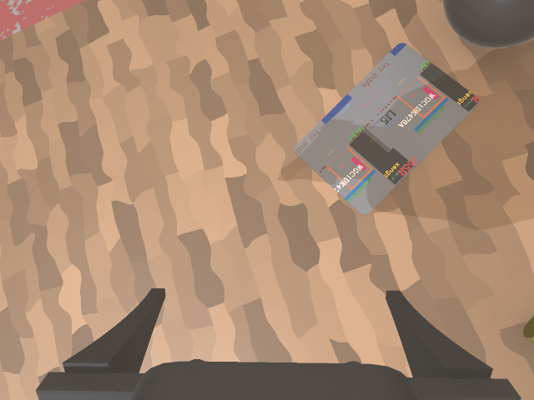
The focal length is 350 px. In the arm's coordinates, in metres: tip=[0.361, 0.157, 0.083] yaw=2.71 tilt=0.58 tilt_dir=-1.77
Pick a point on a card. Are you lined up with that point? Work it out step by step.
Card: at (385, 127)
Where the gripper would land: (291, 284)
Gap right in the image ≈ 0.051 m
Gap up in the image ≈ 0.084 m
Image right, in the arm's axes = (cos(yaw), sin(yaw)) = (cos(2.71), sin(2.71)) = (-0.908, 0.418)
Image up, in the arm's axes = (-sin(yaw), cos(yaw)) = (-0.418, -0.908)
Move = gap right · image right + gap up · image up = 0.051 · (-0.908, 0.418) + 0.084 · (-0.418, -0.908) = (-0.081, -0.055) m
Goal = tip + move = (0.361, 0.157) + (-0.081, -0.055) = (0.280, 0.102) m
Length of the move = √((-0.081)² + (-0.055)²) = 0.098 m
Lined up (within 0.02 m)? 0.098 ≥ 0.02, so no
